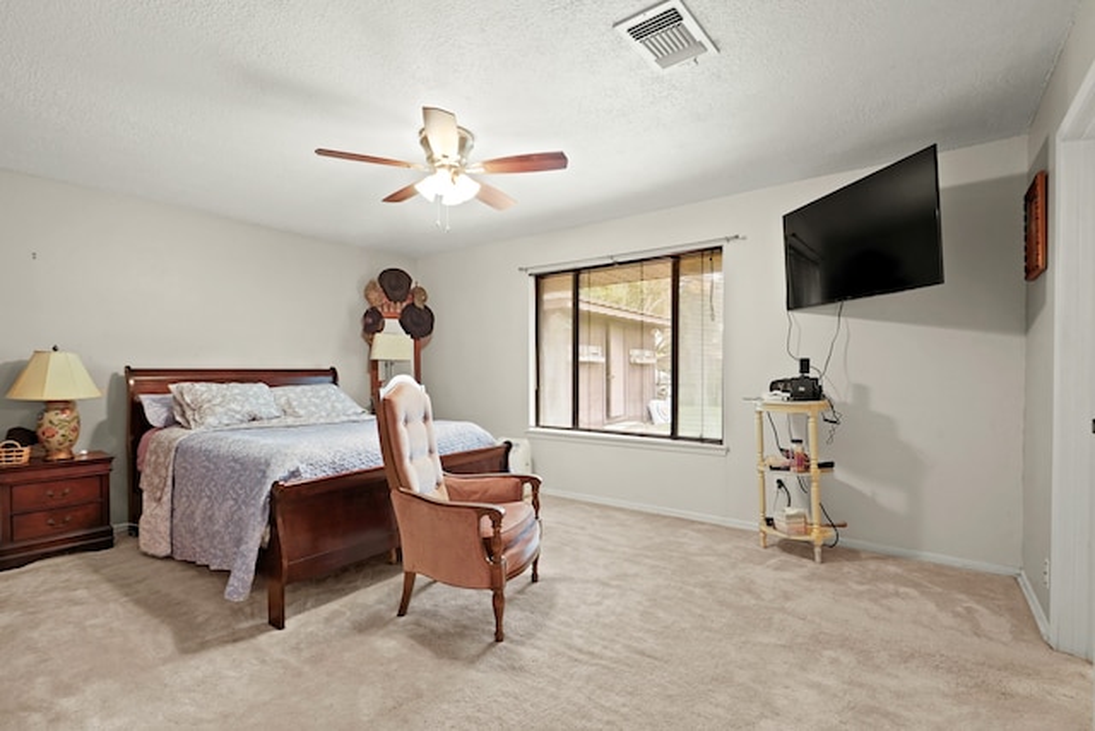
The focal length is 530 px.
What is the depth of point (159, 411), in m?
3.709
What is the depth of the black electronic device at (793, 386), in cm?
323.2
